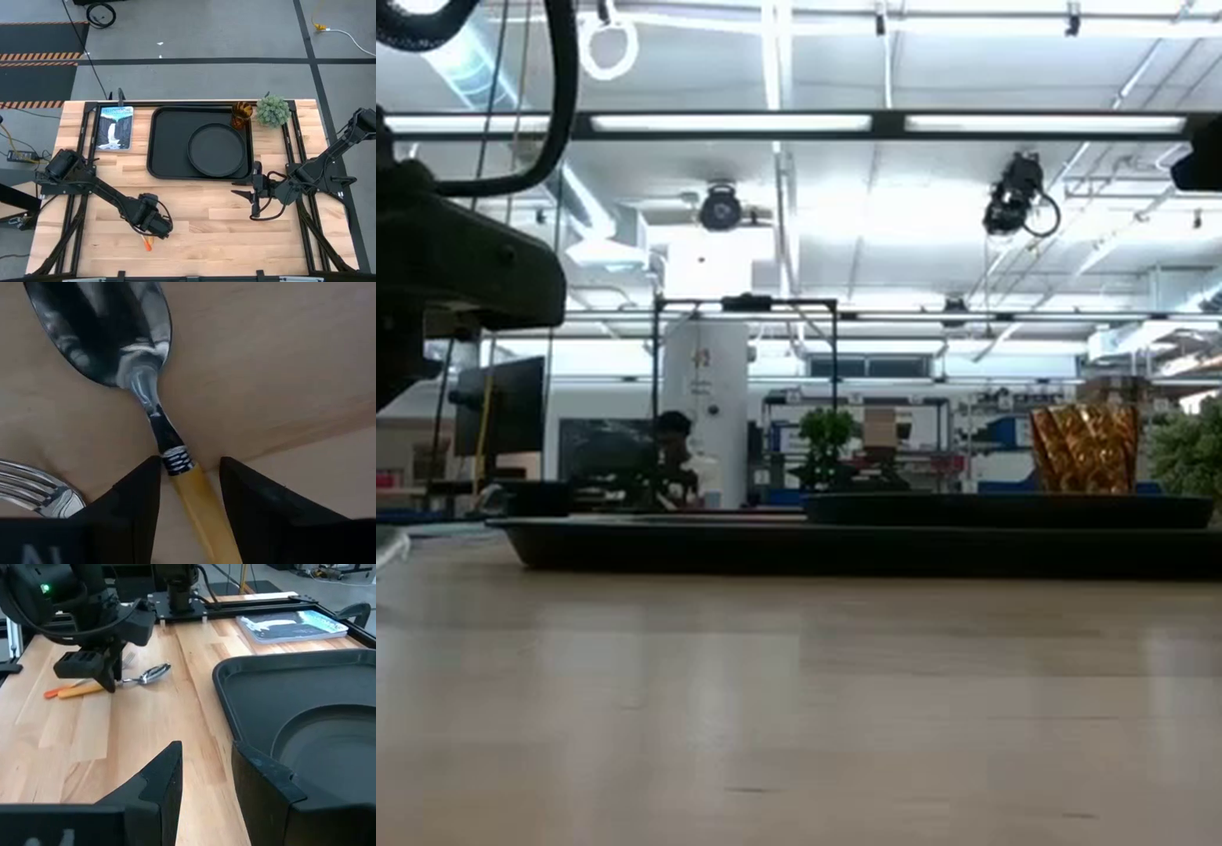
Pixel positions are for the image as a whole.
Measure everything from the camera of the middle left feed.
> Is the fork seen at (13, 481) inside 100 mm of the manipulator's finger tips?
Yes
> What planar nudge makes the fingers point straight at the spoon seen at (114, 337)?
Left by 30 mm, up by 54 mm
> Quick one: depth of the spoon seen at (114, 337)?
91 mm
